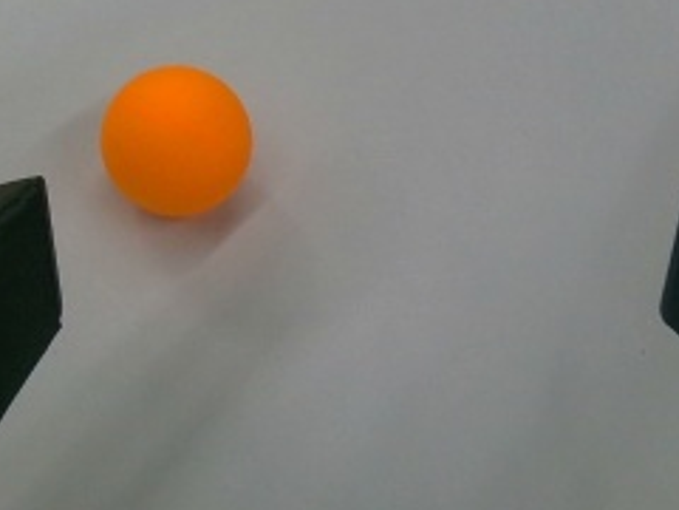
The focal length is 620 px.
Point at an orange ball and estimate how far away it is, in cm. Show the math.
Location: (176, 120)
Endpoints: (176, 66), (176, 216)
Apparent span = 216 - 66 = 150 px
Real span: about 3.9 cm
Depth = focal length * real span / apparent span = 620 * 3.9 / 150 = 16.1 cm
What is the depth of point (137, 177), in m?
0.16
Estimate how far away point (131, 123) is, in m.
0.16
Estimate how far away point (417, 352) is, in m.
0.17
